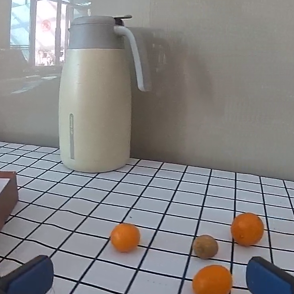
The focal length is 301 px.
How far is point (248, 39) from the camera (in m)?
0.49
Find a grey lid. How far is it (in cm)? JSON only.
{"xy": [91, 35], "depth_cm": 43.8}
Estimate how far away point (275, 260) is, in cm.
31.5
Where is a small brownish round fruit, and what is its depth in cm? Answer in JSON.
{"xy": [204, 246], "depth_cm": 30.9}
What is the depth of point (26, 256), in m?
0.30
